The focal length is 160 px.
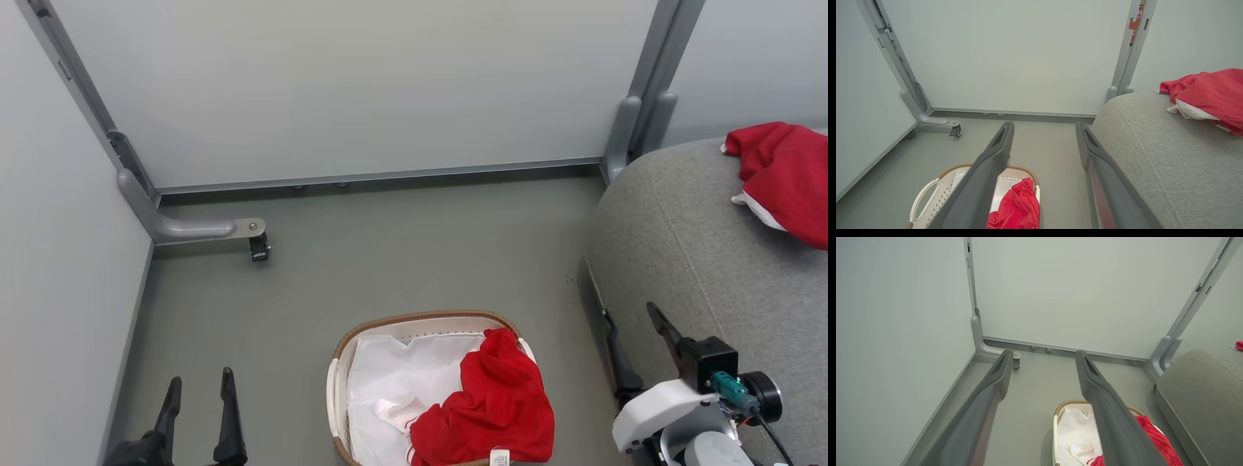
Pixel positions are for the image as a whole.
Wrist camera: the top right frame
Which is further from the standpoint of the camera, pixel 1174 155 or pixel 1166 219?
pixel 1174 155

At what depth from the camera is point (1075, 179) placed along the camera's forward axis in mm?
594

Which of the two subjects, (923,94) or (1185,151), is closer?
(1185,151)

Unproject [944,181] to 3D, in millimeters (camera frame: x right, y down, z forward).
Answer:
(-283, 164, 455)

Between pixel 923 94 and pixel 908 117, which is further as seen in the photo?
pixel 923 94

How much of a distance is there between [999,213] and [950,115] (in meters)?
0.792

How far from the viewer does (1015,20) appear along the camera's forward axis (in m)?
0.588

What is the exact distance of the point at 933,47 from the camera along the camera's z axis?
2.236 ft

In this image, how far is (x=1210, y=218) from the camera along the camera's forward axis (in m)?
0.168

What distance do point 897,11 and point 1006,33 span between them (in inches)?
18.34

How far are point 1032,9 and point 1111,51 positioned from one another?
338 millimetres

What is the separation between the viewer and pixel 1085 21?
56.3 cm

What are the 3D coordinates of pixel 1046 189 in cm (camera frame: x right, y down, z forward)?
(2.4, 23.2, 57.0)

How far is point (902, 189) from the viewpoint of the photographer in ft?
1.913

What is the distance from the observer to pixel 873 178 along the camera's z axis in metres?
0.620

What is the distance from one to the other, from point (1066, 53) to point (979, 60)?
39.0cm

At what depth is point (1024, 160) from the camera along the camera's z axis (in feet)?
2.229
